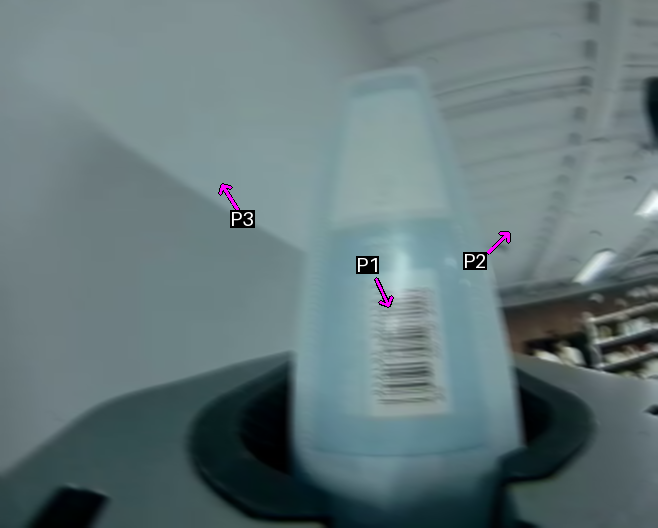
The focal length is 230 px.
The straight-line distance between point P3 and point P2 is 298cm.
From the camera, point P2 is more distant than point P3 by 199cm.
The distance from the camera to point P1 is 6cm.
